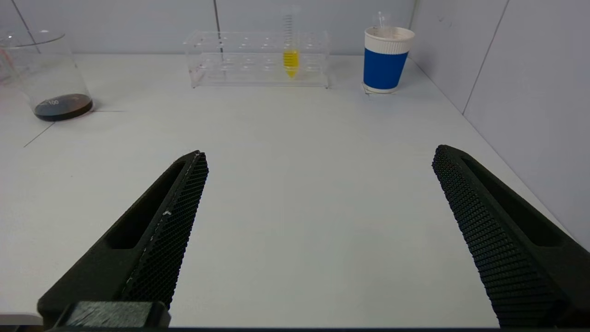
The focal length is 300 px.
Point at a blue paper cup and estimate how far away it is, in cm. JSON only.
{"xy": [388, 40], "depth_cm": 44.1}
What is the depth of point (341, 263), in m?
0.245
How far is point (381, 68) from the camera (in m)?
0.470
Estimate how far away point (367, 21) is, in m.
0.626
